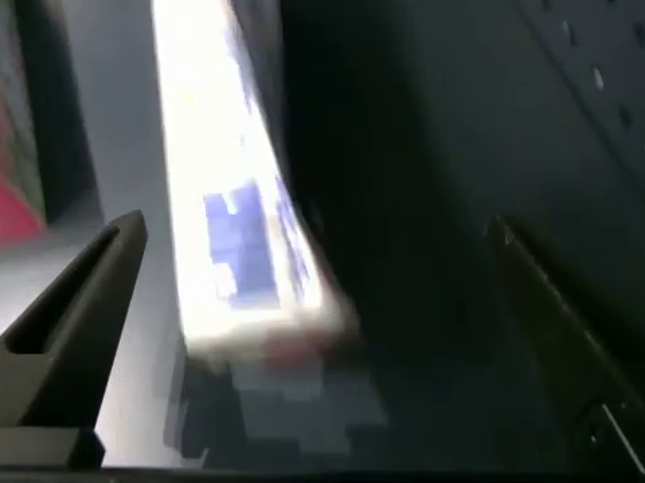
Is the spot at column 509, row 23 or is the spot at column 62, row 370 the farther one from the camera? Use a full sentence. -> Of the spot at column 509, row 23 and the spot at column 62, row 370, the one sitting further away is the spot at column 509, row 23.
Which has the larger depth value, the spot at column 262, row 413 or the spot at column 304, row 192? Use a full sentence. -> Of the pair the spot at column 262, row 413 and the spot at column 304, row 192, the one farther out is the spot at column 304, row 192.
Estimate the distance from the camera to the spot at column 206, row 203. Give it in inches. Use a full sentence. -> From where the picture was taken, the spot at column 206, row 203 is about 4.5 inches away.
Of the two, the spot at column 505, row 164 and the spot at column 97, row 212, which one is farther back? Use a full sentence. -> Between the spot at column 505, row 164 and the spot at column 97, row 212, the more distant from the lens is the spot at column 505, row 164.
